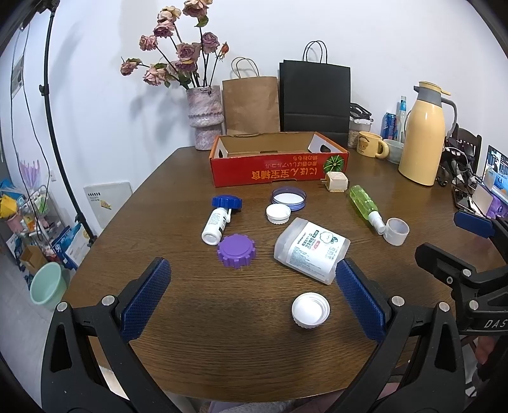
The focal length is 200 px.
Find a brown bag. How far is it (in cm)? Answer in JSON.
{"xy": [250, 105], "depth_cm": 65.4}
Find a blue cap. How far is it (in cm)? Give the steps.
Position in the image: (226, 201)
Opposite edges: (212, 199), (242, 204)
Apparent size = √((242 − 212)² + (204 − 199)²) = 30 px
Actual size ≈ 5.2 cm
Depth = focal length × actual size / apparent size = 200 × 5.2 / 30 = 34.7 cm
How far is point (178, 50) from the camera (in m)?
0.418
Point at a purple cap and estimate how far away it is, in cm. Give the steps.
Position in the image: (236, 250)
Opposite edges: (218, 256), (254, 246)
Apparent size = √((254 − 218)² + (256 − 246)²) = 37 px
Actual size ≈ 5.1 cm
Depth = focal length × actual size / apparent size = 200 × 5.1 / 37 = 27.6 cm
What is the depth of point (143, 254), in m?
0.269
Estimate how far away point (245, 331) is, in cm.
17.2
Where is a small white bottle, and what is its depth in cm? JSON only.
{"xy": [216, 224], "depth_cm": 28.8}
